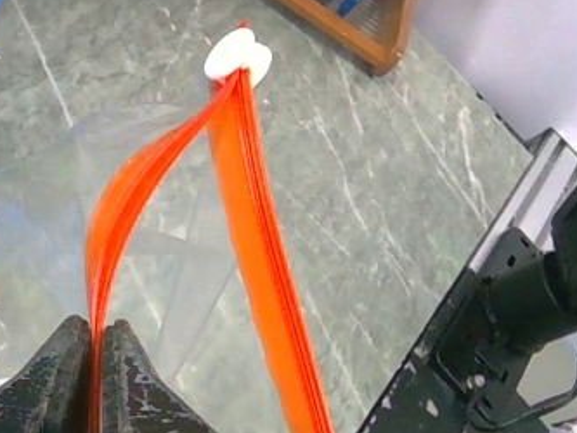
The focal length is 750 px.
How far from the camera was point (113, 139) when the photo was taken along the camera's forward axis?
0.499m

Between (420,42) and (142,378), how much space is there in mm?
740

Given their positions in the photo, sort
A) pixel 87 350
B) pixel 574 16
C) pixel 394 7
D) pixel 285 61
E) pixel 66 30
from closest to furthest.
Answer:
1. pixel 87 350
2. pixel 66 30
3. pixel 285 61
4. pixel 394 7
5. pixel 574 16

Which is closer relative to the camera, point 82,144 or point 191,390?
point 191,390

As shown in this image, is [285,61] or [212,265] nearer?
[212,265]

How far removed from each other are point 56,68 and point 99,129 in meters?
0.055

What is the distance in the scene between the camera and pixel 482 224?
0.712 metres

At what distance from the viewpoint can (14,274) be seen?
0.410 metres

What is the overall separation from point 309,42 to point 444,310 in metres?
0.260

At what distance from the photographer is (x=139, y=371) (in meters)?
0.108

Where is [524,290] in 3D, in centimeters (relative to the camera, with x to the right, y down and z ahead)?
(17.1, 5.6, 60.6)

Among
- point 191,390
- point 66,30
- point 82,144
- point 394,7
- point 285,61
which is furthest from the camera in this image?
point 394,7

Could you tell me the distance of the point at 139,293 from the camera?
0.457 m

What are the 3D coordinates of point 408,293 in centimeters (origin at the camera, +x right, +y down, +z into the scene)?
(8.8, 6.0, 60.7)

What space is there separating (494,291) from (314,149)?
0.585 ft

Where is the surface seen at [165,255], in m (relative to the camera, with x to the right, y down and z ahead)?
(-0.081, 0.025, 0.483)

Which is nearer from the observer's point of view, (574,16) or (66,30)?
(66,30)

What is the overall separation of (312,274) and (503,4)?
0.417 meters

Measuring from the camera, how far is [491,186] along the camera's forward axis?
749 mm

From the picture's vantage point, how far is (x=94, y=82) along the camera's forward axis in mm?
517

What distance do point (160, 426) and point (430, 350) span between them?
0.519 m

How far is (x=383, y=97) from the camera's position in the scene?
717 mm

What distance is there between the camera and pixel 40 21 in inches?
20.21
